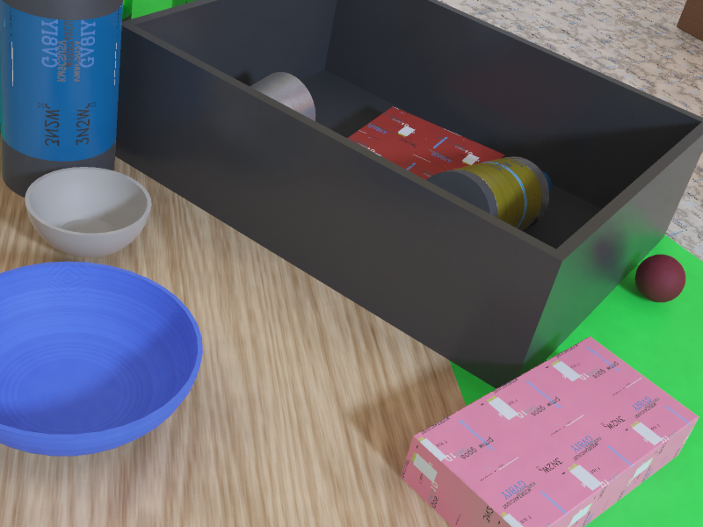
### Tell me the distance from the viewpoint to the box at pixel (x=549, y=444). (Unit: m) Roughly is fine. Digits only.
0.61

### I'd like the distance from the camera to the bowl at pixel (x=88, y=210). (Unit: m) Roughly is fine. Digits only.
0.76

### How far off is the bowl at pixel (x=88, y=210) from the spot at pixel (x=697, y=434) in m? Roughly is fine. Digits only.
0.48

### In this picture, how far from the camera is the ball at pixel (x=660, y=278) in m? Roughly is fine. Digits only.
0.79

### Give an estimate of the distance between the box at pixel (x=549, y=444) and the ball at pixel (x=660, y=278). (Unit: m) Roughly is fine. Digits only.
0.25

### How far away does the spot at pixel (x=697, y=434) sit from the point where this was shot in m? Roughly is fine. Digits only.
0.70

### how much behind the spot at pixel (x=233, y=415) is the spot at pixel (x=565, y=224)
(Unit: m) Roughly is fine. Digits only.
0.26

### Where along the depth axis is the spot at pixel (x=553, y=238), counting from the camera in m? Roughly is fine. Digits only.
0.86

